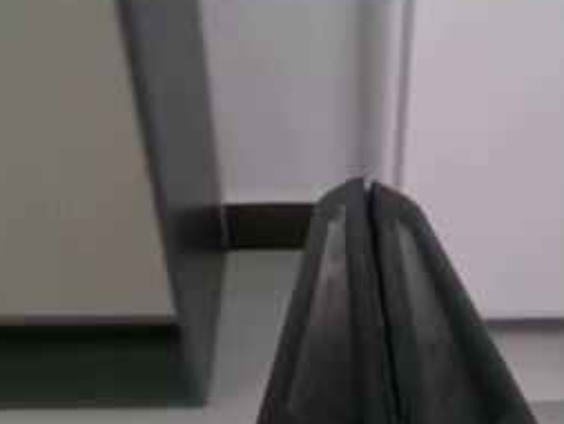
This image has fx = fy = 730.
Query: Estimate, in the real 3D scene, the distance from pixel (268, 273) to pixel (47, 52). Roughly is fine.
Result: Between pixel (268, 273) and pixel (47, 52), the distance is 19 inches.
Query: From the camera, how far is pixel (47, 52)? Roughly is fine.
Result: The distance from the camera to pixel (47, 52) comes out to 21 inches.
Query: Estimate depth: pixel (21, 268). Roughly is fine.
Result: Looking through the camera, pixel (21, 268) is about 26 inches away.
Query: Which one is less deep in the scene, pixel (76, 248) or pixel (420, 52)?
Result: Comparing pixel (76, 248) and pixel (420, 52), the smaller distance from the camera belongs to pixel (420, 52).
Query: Which is the more faraway one, pixel (23, 52) or pixel (268, 273)?
Result: Of pixel (23, 52) and pixel (268, 273), the camera is farther from pixel (268, 273).
